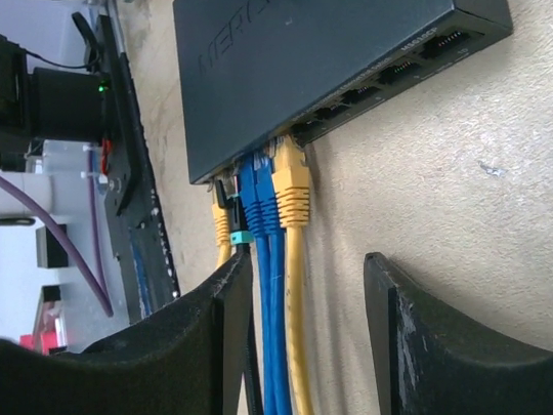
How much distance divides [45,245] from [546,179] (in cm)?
70.1

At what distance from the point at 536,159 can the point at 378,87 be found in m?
0.051

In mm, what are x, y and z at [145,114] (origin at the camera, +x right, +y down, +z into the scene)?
(-104, -75, 369)

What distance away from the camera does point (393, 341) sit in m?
0.098

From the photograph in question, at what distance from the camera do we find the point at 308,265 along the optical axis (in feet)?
0.597

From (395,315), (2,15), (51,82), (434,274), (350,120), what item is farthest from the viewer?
(2,15)

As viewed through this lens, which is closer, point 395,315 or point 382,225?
point 395,315

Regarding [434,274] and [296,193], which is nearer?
[434,274]

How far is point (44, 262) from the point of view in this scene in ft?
2.197

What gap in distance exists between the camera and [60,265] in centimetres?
66.6

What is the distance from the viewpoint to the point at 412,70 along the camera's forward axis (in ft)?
0.411

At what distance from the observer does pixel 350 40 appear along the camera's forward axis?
0.407ft

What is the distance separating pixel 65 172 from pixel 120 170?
0.343 m

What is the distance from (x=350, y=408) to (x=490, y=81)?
0.399ft

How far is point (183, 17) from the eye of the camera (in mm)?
226

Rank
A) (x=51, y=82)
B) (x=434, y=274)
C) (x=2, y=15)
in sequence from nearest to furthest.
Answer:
(x=434, y=274) < (x=51, y=82) < (x=2, y=15)

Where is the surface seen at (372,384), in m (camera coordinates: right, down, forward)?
(0.034, 0.062, 0.152)

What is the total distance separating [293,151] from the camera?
0.549ft

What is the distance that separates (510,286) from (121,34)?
16.38 inches

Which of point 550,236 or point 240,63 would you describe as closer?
point 550,236

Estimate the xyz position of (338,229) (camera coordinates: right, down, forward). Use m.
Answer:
(0.024, 0.008, 0.166)

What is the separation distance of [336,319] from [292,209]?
45 mm

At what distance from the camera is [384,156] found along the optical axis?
0.477 feet
